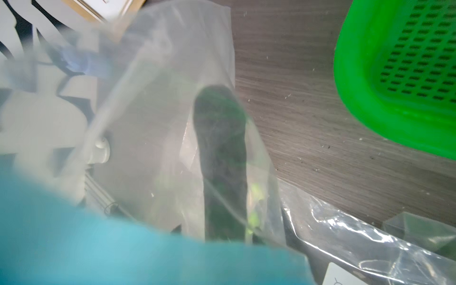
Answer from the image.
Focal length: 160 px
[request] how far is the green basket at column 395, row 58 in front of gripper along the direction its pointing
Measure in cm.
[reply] Around 12.7 centimeters to go.
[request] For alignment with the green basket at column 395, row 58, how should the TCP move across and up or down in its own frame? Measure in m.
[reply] Go 0.184 meters to the right and 0.087 meters up.
